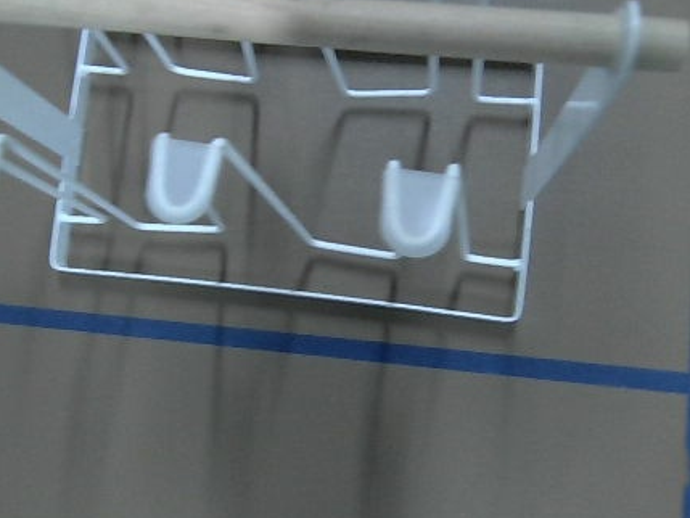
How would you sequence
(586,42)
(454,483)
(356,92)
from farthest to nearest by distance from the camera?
(356,92) → (454,483) → (586,42)

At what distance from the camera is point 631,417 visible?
0.346 metres

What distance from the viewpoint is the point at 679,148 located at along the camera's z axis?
35.8 centimetres

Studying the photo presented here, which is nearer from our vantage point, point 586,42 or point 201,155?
point 586,42

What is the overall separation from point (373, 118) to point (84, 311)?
0.175m

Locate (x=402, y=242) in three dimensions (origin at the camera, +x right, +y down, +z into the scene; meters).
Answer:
(0.016, -0.005, 0.202)

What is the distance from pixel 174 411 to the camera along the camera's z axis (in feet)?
1.184

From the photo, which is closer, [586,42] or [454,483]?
[586,42]

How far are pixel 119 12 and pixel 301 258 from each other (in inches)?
7.13

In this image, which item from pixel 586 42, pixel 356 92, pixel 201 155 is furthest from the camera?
pixel 356 92

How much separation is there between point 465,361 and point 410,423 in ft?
0.129

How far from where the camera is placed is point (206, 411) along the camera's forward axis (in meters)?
0.360

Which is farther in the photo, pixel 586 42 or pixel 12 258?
pixel 12 258

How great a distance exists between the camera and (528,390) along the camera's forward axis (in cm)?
35.1

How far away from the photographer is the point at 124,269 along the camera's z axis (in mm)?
370

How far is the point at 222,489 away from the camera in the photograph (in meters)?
0.355

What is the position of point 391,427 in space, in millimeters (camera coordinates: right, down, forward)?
(22, 80, 353)

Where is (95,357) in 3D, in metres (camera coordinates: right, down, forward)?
(-0.125, 0.050, 0.367)

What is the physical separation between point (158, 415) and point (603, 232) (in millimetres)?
231

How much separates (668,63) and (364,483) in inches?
9.24

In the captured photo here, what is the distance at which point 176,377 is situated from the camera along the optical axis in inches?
14.29

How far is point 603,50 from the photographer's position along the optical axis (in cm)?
18.9

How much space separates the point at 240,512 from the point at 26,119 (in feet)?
0.677
